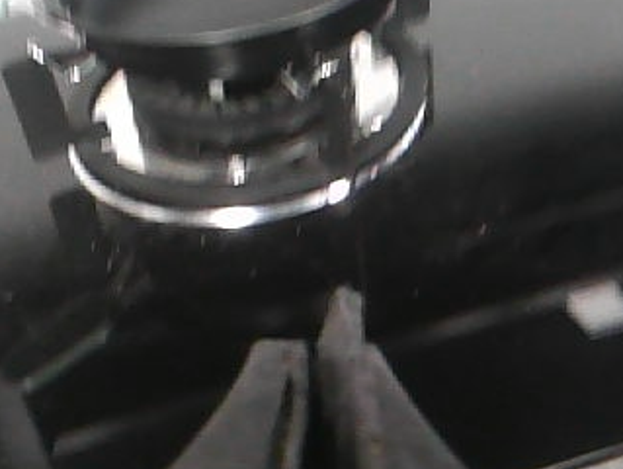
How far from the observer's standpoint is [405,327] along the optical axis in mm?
357

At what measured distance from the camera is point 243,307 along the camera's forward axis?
0.374 m

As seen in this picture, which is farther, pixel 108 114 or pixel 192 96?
pixel 108 114

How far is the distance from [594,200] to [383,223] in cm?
8.8

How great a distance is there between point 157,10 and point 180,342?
0.556ft

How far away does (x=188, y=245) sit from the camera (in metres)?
0.405

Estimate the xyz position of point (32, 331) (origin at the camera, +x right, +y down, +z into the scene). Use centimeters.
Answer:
(-10.8, 3.7, 37.7)

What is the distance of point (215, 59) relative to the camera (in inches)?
14.51

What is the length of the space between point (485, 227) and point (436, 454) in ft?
1.012

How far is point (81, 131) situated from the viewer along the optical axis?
1.453 ft

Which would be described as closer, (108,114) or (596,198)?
(596,198)

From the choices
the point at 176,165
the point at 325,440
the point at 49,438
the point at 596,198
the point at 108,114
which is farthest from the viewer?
the point at 108,114

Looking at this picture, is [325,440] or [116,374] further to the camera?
[116,374]

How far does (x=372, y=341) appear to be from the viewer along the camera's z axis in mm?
354

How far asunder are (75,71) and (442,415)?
22.0cm

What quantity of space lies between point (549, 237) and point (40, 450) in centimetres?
20.8

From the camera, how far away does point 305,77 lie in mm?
395

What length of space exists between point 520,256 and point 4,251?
21.8cm

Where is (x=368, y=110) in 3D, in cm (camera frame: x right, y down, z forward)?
(2.7, -5.9, 44.9)

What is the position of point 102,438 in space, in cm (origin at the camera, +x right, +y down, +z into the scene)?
(-7.2, 7.0, 33.4)

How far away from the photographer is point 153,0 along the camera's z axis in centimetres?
45.3

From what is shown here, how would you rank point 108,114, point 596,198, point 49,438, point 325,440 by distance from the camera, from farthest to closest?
point 108,114 → point 596,198 → point 49,438 → point 325,440

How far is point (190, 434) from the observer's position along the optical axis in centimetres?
33.1
